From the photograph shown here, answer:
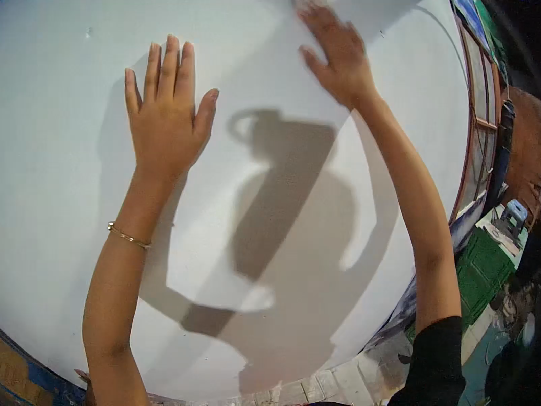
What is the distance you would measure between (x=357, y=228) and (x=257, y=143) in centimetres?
26.8

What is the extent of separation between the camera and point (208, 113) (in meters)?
0.214

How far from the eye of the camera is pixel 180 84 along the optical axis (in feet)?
0.606

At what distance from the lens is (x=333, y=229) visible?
375mm

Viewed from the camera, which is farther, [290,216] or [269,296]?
[269,296]

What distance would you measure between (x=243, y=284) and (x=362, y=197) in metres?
0.277

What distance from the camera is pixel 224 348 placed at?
1.604 ft

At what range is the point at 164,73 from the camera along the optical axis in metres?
0.172

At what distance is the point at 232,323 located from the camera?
436 millimetres

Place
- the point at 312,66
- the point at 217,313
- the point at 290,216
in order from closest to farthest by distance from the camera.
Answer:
1. the point at 312,66
2. the point at 290,216
3. the point at 217,313

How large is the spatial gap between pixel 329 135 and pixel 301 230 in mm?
165

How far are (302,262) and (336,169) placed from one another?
0.619 feet

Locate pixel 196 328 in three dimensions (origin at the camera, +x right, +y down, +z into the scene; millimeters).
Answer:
(-167, 303, 410)

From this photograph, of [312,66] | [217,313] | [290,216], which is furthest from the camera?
[217,313]

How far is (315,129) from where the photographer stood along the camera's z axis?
27.4 centimetres

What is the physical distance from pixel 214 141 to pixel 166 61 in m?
0.119

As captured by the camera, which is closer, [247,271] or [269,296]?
[247,271]

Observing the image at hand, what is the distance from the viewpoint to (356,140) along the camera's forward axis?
302mm

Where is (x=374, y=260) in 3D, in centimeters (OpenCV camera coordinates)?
(27.7, 14.6, 48.0)

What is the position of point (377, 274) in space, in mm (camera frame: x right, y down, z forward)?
(329, 208, 539)

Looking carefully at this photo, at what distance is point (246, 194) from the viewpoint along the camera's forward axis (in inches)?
11.36

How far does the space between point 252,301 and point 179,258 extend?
0.199m
